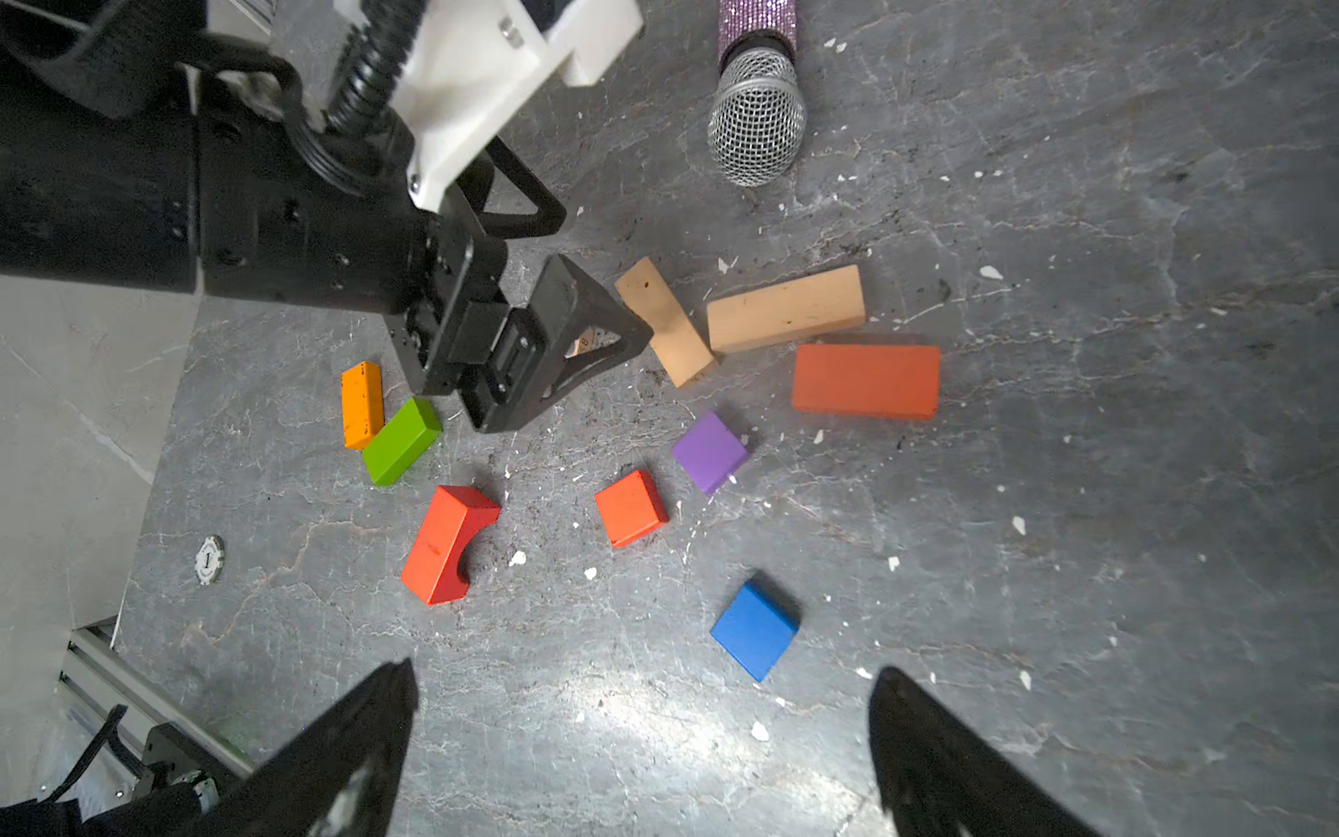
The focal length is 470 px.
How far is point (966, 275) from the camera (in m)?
0.217
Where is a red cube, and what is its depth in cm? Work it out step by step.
Position in the image: (630, 508)
Edges: (602, 522), (659, 493)
Span in the image = √((659 - 602)² + (522 - 493)²) = 64 px
True span ≈ 3.5 cm
Distance from the camera = focal length × true span / span in the image = 470 × 3.5 / 64 = 25.7 cm
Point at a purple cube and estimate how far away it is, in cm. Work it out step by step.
Position in the image: (708, 450)
Edges: (688, 473), (732, 430)
Span in the image = √((732 - 688)² + (473 - 430)²) = 62 px
True span ≈ 3.0 cm
Distance from the camera = focal length × true span / span in the image = 470 × 3.0 / 62 = 22.7 cm
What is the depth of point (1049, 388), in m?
0.198
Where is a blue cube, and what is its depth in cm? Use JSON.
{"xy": [755, 630], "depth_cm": 21.6}
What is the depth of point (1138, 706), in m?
0.173
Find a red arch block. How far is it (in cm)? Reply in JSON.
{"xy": [445, 543], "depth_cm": 27.9}
